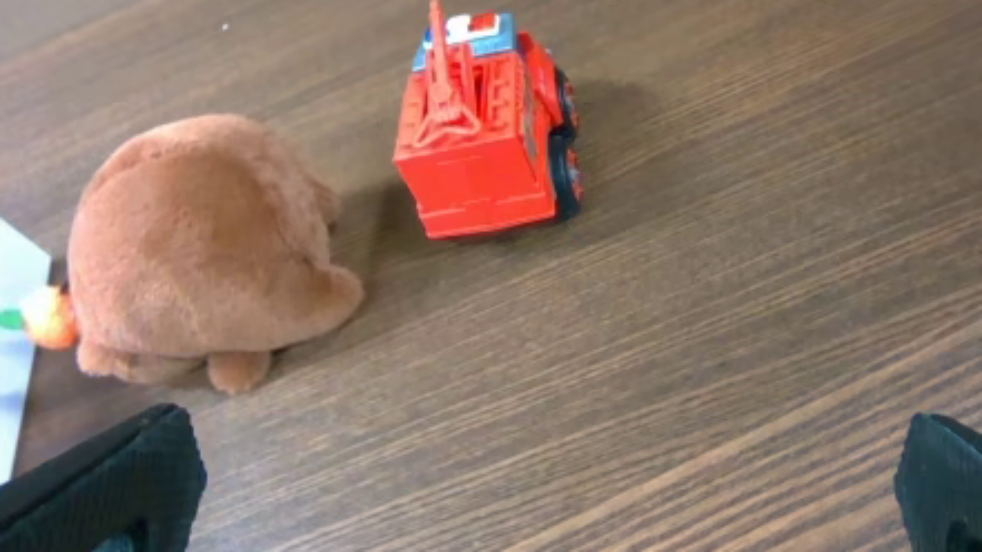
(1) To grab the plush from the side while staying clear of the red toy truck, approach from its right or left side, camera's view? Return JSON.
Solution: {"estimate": "left"}
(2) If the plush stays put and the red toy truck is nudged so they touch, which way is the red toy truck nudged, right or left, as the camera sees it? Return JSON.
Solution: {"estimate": "left"}
